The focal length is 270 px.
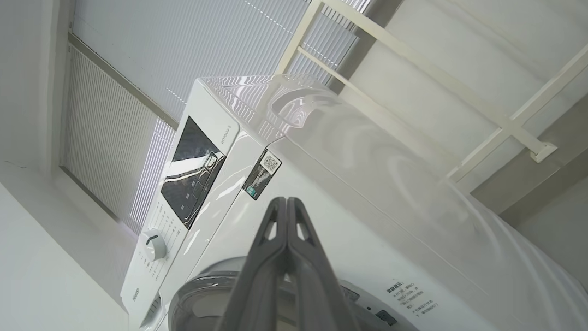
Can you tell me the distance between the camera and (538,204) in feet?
2.832

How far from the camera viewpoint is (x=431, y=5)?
921 mm

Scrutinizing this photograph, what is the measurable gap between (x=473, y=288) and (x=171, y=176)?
0.403 metres

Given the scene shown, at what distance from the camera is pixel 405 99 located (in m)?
1.042

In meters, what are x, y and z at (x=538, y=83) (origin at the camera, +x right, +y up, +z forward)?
(0.791, 0.264, 0.883)

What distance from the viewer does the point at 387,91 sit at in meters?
1.058

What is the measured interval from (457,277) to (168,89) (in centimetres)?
161.3

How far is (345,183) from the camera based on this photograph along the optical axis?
1.095 ft

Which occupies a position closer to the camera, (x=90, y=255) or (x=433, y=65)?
(x=433, y=65)

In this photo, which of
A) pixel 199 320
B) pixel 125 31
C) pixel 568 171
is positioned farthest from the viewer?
pixel 125 31

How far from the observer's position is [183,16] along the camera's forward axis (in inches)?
53.44

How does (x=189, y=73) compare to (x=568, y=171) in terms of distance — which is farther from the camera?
(x=189, y=73)

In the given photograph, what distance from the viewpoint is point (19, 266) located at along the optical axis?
51.17 inches

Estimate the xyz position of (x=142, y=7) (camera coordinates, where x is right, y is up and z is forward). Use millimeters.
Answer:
(-857, 896, 1441)

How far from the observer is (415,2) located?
93.4 centimetres

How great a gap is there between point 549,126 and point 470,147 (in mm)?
276

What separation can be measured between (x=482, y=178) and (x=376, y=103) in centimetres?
49.4

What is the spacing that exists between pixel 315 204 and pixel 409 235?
0.116 meters

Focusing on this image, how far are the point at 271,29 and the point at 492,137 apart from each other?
94.9 centimetres

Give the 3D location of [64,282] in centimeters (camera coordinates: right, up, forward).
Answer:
(-125.3, -64.2, 137.5)

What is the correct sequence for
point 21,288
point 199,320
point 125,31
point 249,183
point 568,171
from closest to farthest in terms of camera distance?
point 249,183 → point 199,320 → point 568,171 → point 21,288 → point 125,31

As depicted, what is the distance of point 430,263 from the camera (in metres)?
0.295

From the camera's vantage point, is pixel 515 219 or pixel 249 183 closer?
pixel 249 183
